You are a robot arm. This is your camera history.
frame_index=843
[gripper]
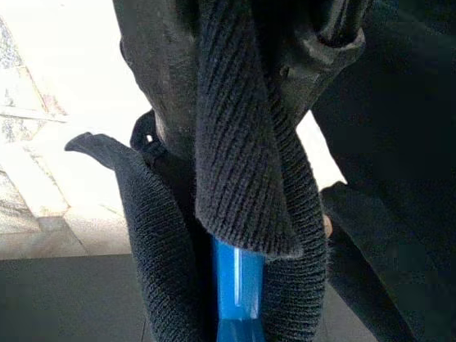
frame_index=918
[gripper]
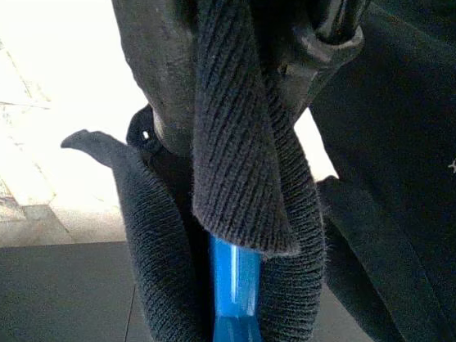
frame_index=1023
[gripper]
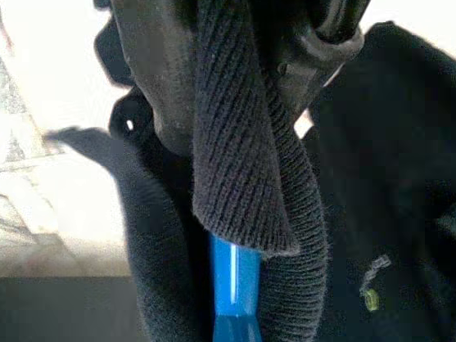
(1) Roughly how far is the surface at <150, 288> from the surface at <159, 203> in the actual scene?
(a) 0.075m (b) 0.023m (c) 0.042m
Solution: (b) 0.023m
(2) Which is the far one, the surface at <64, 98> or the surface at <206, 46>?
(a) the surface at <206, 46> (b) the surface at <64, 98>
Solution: (b) the surface at <64, 98>
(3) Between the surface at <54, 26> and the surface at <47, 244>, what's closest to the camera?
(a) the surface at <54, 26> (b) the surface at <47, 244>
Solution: (a) the surface at <54, 26>
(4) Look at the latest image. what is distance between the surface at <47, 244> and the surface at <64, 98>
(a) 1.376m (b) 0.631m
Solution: (b) 0.631m
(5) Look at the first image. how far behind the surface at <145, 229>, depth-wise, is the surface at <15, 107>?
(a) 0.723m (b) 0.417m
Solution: (a) 0.723m
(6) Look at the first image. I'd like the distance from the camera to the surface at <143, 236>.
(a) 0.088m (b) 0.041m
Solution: (a) 0.088m
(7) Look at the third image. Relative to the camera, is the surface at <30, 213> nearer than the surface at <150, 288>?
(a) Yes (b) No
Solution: (b) No
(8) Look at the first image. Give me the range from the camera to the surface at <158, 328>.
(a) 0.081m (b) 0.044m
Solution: (a) 0.081m
